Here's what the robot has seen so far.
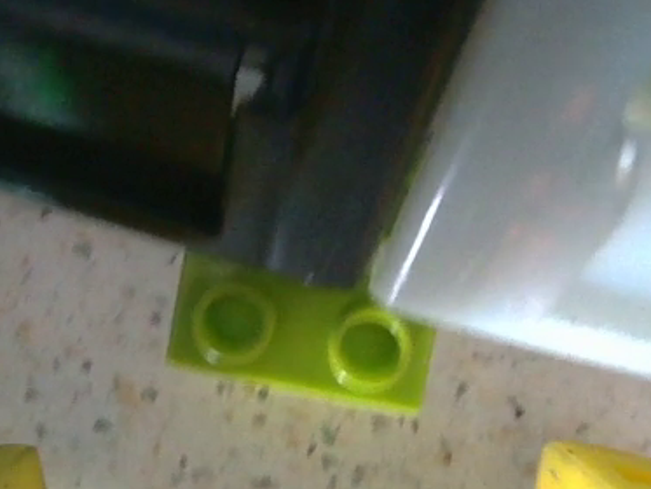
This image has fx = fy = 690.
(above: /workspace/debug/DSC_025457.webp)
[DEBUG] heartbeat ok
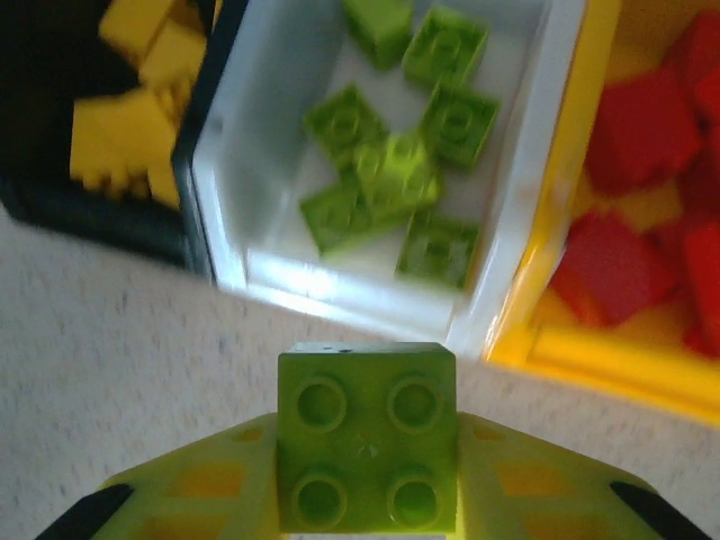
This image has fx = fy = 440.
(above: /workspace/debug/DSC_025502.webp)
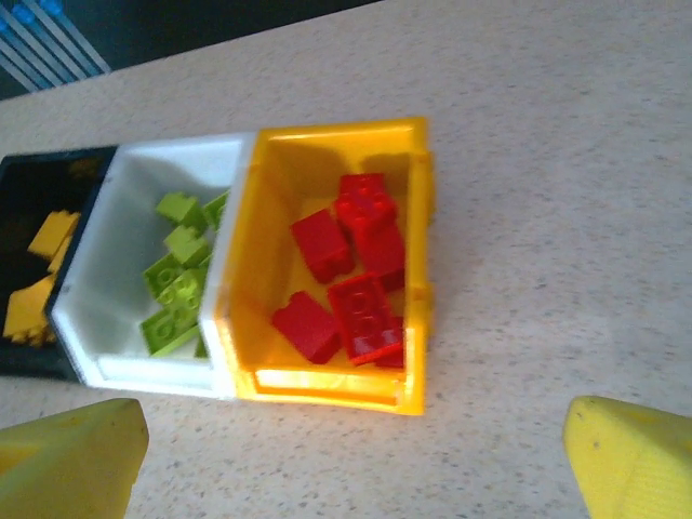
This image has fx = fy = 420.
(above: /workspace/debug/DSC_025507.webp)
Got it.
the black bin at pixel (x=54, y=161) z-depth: 34.5 centimeters
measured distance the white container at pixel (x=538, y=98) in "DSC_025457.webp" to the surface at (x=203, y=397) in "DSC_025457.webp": 7.2 centimeters
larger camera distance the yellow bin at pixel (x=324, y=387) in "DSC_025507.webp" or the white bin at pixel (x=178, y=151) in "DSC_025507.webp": The white bin
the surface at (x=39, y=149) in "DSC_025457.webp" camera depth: 6.5 centimeters
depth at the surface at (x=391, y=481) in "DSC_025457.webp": 10.3 centimeters
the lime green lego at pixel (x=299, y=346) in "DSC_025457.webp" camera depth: 8.0 centimeters
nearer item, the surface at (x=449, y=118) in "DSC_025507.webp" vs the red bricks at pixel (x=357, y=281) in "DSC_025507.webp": The red bricks at pixel (x=357, y=281) in "DSC_025507.webp"
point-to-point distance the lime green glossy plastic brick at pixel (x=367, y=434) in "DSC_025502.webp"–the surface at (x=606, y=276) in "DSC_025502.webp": 13.6 centimeters
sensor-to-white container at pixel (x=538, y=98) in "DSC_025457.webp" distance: 4.6 centimeters
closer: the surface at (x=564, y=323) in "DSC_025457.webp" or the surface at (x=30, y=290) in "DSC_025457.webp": The surface at (x=564, y=323) in "DSC_025457.webp"
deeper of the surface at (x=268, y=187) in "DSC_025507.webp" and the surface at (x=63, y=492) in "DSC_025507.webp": The surface at (x=268, y=187) in "DSC_025507.webp"
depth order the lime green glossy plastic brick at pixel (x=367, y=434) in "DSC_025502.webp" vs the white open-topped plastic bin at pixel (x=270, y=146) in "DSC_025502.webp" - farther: The white open-topped plastic bin
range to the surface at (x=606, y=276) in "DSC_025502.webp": 17.3 centimeters
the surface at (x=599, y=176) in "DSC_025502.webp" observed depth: 20.0 centimeters
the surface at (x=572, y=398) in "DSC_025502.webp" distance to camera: 20.0 centimeters
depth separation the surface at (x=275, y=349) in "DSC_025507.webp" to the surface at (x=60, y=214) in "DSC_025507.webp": 9.3 centimeters
